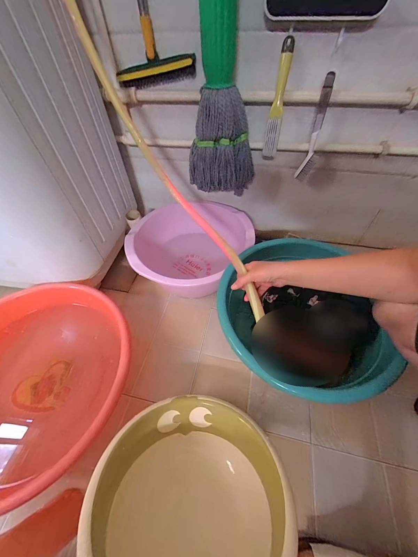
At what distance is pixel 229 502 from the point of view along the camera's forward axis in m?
0.447

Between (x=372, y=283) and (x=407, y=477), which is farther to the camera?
(x=407, y=477)

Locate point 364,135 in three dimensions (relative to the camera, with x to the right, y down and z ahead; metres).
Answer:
(0.430, -0.394, 0.615)

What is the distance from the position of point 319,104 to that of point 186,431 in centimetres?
85.3

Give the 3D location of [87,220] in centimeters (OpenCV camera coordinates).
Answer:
(-33.4, -15.9, 61.3)

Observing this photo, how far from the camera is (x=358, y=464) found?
50.3cm

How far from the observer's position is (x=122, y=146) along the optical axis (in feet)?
2.441

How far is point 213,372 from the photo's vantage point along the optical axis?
2.011 ft

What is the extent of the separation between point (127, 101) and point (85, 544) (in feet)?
2.996

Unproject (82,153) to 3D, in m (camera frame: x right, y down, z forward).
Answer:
(-0.326, -0.320, 0.572)

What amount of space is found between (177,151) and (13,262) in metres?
0.579

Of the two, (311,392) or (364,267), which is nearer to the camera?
(364,267)

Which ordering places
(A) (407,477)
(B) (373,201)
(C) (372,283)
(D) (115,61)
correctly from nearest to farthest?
1. (C) (372,283)
2. (A) (407,477)
3. (D) (115,61)
4. (B) (373,201)

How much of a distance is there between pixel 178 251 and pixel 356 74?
67.1 cm

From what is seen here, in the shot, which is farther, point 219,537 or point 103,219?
point 103,219

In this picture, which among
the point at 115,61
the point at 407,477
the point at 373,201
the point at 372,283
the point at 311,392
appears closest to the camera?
the point at 372,283

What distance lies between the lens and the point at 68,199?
542mm

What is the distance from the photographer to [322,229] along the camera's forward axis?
34.99 inches

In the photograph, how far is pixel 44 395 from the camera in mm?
548

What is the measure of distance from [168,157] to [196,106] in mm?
186

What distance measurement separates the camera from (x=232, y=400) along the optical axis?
22.43 inches

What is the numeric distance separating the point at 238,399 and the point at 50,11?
36.37 inches

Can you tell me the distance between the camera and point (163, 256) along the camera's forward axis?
31.55 inches
